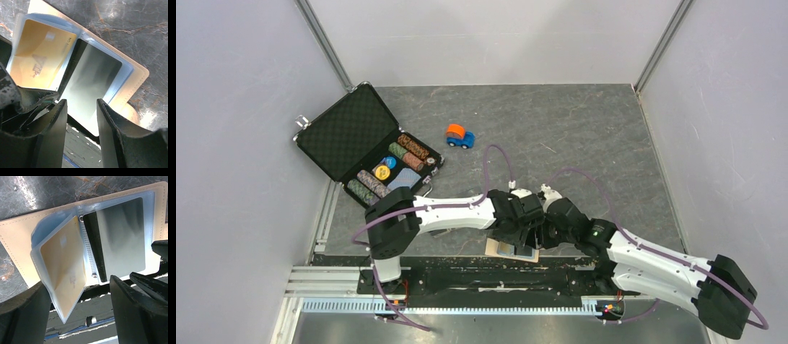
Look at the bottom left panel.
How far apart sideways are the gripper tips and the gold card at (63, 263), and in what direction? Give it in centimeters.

1.4 to the left

